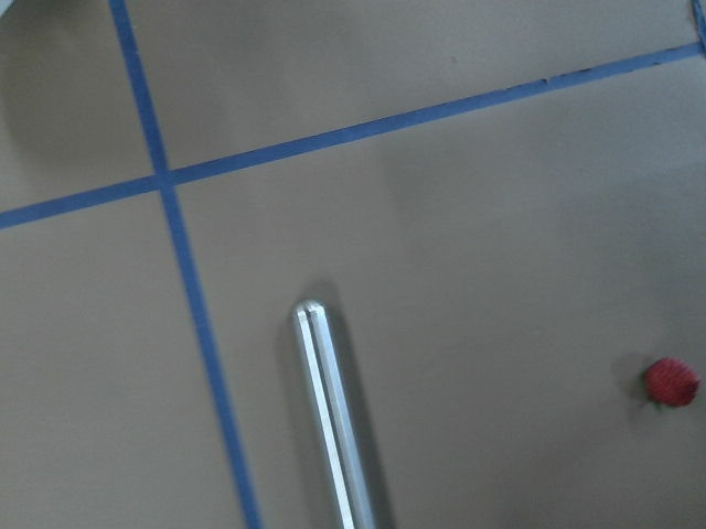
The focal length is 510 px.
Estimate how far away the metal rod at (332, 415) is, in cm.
30.3
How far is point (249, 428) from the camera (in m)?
0.31
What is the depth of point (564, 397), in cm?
34.0
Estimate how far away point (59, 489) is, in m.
0.29
